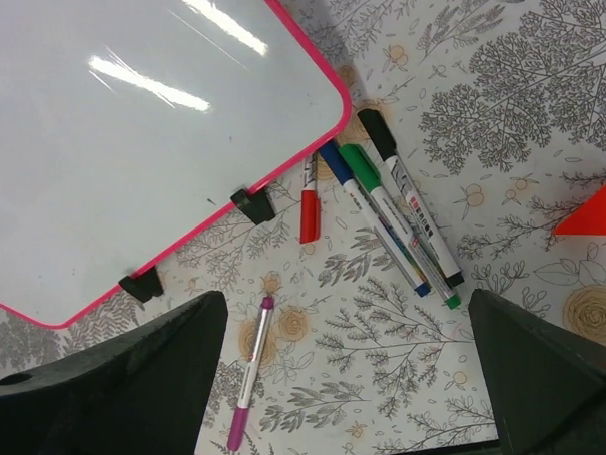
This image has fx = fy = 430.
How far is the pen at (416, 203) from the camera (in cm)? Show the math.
Actual span ≈ 14.0 cm
Edge pixels: (366, 110), (460, 283)
Span in pixels = √((460 − 366)² + (283 − 110)²) = 197 px
Depth = focal length × actual span ÷ span in pixels = 430 × 14.0 ÷ 197 = 30.6 cm
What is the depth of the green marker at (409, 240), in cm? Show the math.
Actual span ≈ 13.9 cm
Edge pixels: (347, 144), (452, 307)
Span in pixels = √((452 − 347)² + (307 − 144)²) = 194 px
Depth = focal length × actual span ÷ span in pixels = 430 × 13.9 ÷ 194 = 30.8 cm
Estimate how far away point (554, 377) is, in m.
0.088
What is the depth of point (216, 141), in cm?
31.1
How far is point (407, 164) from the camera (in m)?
0.311
